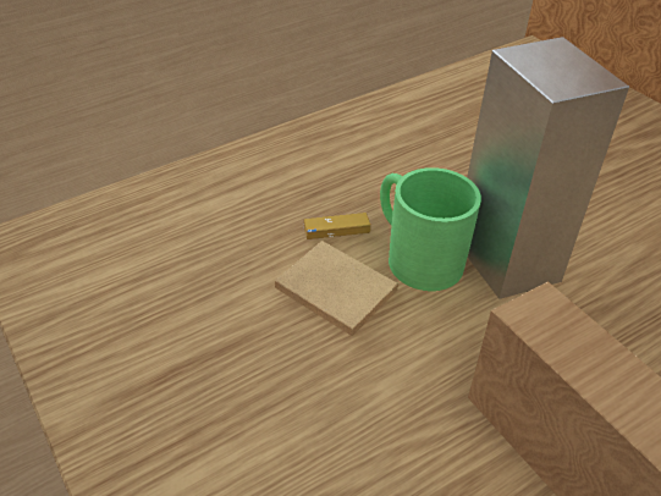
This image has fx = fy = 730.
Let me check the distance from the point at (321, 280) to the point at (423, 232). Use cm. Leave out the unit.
10.8
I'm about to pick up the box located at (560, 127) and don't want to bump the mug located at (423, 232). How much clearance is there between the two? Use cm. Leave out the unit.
0.4
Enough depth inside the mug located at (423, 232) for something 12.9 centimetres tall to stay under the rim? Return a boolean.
false
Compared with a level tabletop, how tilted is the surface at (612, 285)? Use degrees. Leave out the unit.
0
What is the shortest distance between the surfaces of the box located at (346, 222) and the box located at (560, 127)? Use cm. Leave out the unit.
8.6
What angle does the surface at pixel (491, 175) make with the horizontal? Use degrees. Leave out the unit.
90
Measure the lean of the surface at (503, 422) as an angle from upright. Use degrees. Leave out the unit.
0
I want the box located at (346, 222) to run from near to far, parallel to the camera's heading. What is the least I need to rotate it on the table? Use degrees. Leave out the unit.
77
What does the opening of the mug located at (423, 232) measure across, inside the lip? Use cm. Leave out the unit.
6.8
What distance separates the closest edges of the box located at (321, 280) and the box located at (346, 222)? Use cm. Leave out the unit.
1.4
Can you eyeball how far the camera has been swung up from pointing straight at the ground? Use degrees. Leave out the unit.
46
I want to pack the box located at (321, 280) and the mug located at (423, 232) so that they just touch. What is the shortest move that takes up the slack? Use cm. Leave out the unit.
1.2
